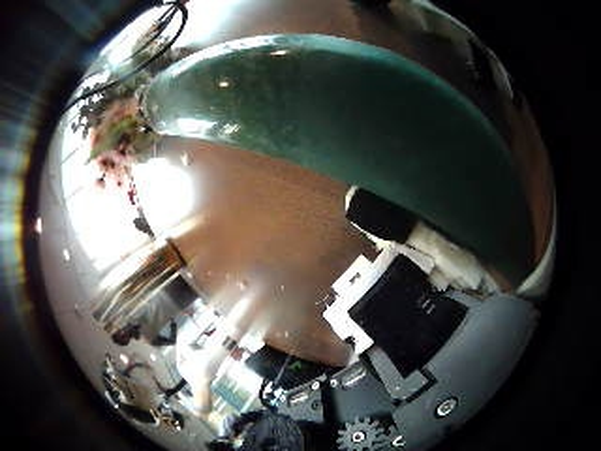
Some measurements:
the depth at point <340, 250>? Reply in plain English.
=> Somewhere near 2.8 in.
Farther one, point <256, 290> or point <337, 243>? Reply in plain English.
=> Looks like point <256, 290>.
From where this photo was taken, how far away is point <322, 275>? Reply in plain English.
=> Roughly 3.4 in from the viewpoint.
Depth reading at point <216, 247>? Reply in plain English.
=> Roughly 5.4 in from the viewpoint.
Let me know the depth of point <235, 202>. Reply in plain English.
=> I'd say 3.5 in.
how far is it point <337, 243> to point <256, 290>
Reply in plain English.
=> My estimate is 4.5 in.
